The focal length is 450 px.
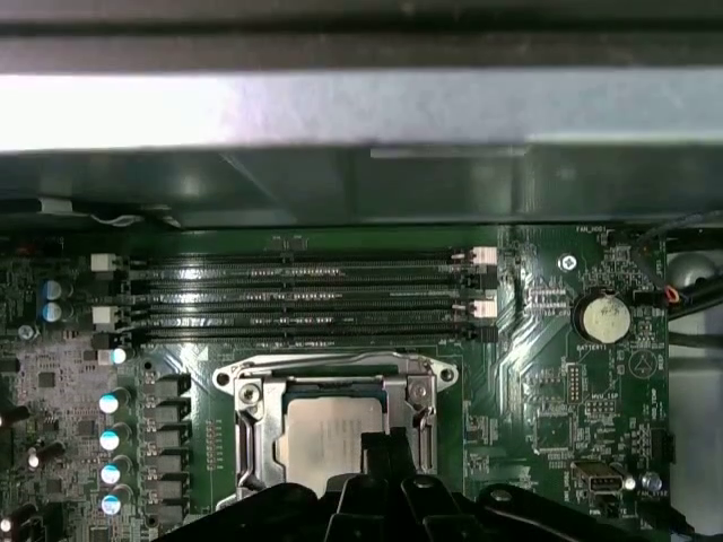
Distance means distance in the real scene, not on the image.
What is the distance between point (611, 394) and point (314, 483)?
0.429ft

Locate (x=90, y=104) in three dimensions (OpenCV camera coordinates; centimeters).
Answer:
(-2.4, -1.5, 3.9)

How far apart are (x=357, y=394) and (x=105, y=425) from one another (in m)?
0.11

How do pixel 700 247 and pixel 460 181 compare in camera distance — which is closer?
pixel 460 181

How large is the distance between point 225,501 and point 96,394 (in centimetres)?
7.1

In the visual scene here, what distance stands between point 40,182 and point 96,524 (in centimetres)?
15.1

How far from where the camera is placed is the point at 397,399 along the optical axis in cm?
18.2

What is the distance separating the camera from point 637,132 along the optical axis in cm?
4.0

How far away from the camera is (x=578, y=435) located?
19.0 centimetres

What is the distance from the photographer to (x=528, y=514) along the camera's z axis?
0.322 feet

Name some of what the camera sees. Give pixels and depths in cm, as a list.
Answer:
- green board [542,374]: 19.0 cm
- cpu cover [336,368]: 18.6 cm

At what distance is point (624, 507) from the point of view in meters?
0.19

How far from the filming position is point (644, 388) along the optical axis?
0.19 metres

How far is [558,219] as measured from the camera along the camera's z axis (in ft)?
0.61

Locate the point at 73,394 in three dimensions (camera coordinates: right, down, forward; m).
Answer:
(-0.120, 0.050, 0.187)

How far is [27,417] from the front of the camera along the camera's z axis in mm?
186

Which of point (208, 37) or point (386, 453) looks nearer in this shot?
point (208, 37)

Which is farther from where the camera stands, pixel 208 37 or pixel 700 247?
pixel 700 247
